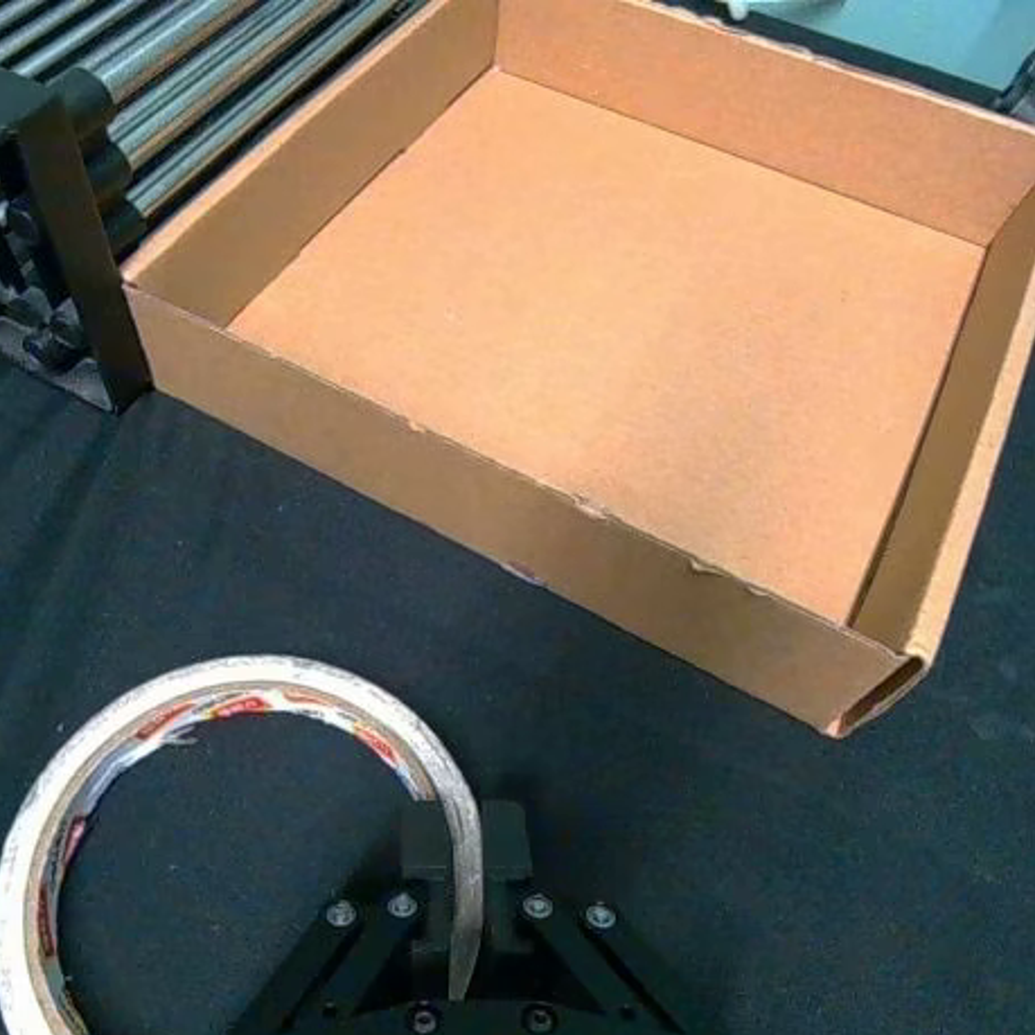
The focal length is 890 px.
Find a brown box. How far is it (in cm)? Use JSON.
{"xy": [655, 298], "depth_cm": 27.3}
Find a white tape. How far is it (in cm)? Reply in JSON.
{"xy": [163, 711], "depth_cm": 19.1}
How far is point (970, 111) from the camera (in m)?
0.269
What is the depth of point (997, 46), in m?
0.344
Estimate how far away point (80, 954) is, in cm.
17.2
